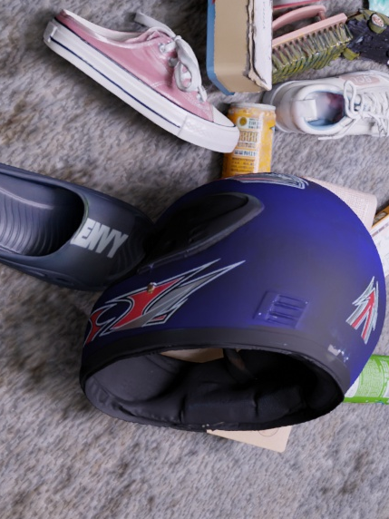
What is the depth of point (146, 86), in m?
0.85
